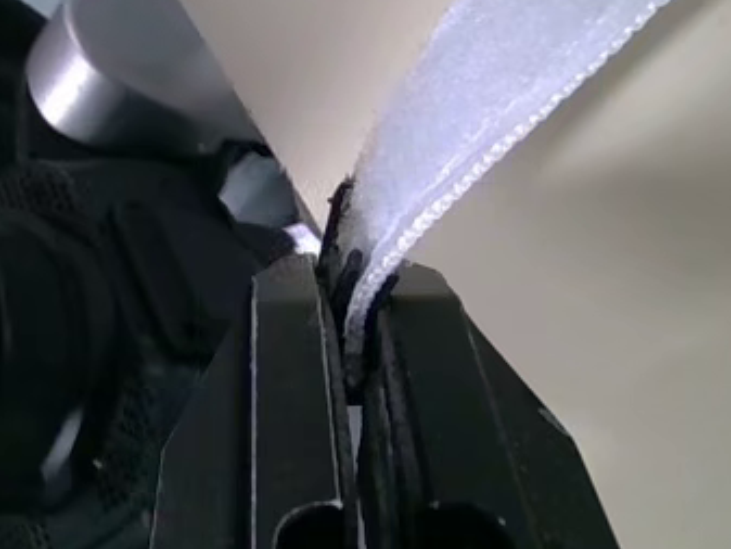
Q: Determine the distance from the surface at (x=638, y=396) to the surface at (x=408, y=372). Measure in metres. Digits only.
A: 0.057
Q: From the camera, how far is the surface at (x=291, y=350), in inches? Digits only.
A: 3.0
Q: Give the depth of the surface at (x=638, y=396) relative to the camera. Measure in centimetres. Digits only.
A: 12.0
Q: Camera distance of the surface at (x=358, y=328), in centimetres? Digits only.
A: 8.2
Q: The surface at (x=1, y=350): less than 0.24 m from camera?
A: yes
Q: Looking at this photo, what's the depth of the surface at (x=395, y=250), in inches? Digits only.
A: 3.2
